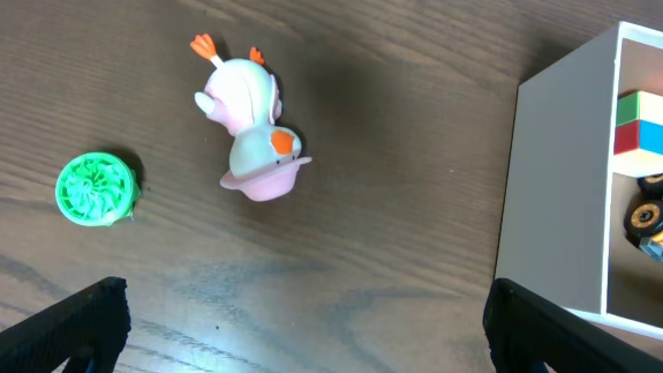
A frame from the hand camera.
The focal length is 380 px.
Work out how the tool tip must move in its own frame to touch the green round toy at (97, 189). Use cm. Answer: You'd move 14.0 cm to the left, 5.6 cm down and 15.3 cm forward.
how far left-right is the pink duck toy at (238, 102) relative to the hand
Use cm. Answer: Looks like 4.3 cm to the left.
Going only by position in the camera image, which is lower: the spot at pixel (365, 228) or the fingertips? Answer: In the camera image, the fingertips appear lower than the spot at pixel (365, 228).
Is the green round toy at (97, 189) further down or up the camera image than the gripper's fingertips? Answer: In the camera image, the green round toy at (97, 189) appears further up.
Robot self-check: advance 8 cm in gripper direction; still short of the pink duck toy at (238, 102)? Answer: Yep.
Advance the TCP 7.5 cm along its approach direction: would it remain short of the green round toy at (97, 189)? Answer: Yep.
